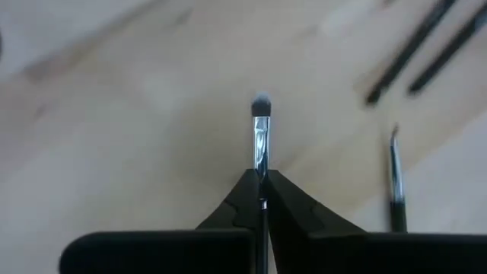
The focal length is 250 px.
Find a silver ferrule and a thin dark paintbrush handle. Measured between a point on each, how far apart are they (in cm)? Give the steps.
Silver ferrule: at (396, 172), depth: about 12.8 cm
Thin dark paintbrush handle: at (462, 40), depth: about 13.1 cm
Offset in the image plane: about 7.9 cm
Depth offset = 13.1 - 12.8 = 0.3 cm
Total distance = sqrt(offset in the image plane^2 + depth offset^2) = sqrt(7.9^2 + 0.3^2) = 7.9 cm
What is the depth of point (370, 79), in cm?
12.2
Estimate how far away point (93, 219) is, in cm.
10.1
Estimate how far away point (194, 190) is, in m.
0.108
